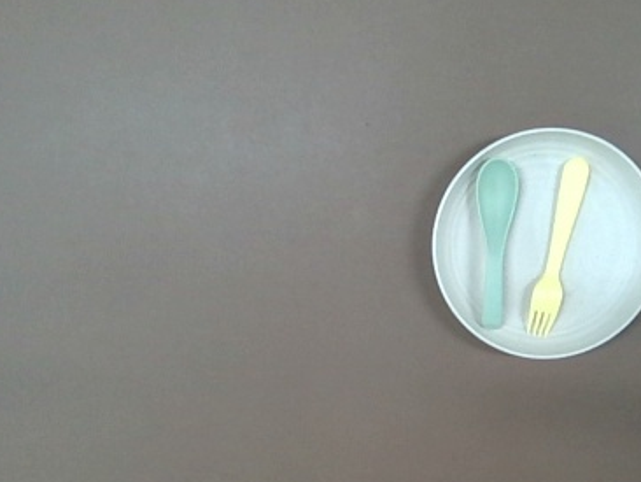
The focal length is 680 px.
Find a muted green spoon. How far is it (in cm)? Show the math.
Location: (498, 181)
Edges: (497, 160), (497, 326)
Size in the image = 326 − 160 = 166 px
True size ≈ 14.7 cm
Distance = focal length × true size / size in the image = 680 × 14.7 / 166 = 60.2 cm
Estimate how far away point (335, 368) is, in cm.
63.8
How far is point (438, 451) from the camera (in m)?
0.646
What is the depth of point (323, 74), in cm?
59.7
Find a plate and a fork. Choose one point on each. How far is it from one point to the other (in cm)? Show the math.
Plate: at (612, 267), depth ≈ 61.0 cm
Fork: at (545, 304), depth ≈ 61.0 cm
Difference in the image plane ≈ 6.9 cm
Depth difference = 61.0 − 61.0 = 0.0 cm
Distance = √(difference in the image plane² + depth difference²) = √(6.9² + 0.0²) = 6.9 cm
